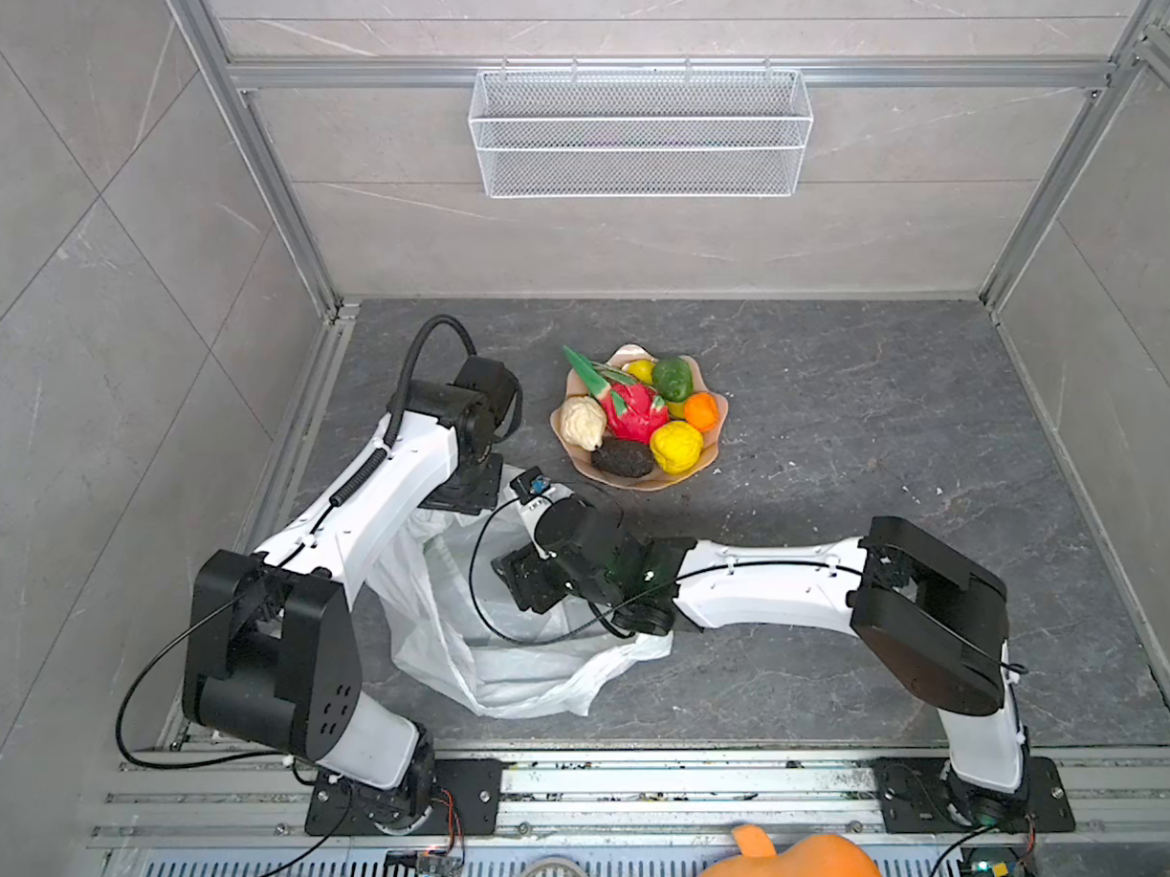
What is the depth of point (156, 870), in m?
0.71
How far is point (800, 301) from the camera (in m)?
1.22
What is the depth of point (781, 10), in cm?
88.6
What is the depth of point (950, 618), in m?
0.50
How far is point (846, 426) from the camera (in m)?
1.07
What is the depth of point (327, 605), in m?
0.43
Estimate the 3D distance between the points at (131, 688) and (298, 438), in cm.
72.9
